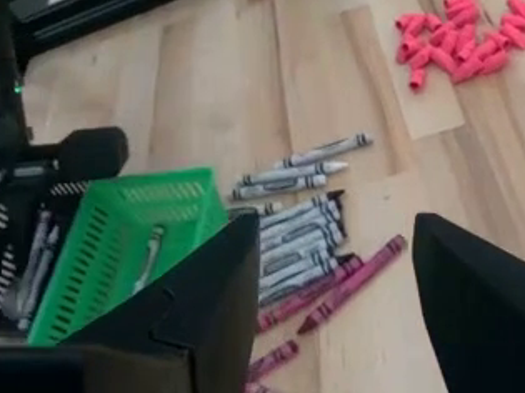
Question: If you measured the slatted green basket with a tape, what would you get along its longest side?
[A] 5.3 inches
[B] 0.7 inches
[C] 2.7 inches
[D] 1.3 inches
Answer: [A] 5.3 inches

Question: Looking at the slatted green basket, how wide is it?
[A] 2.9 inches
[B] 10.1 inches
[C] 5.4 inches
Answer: [A] 2.9 inches

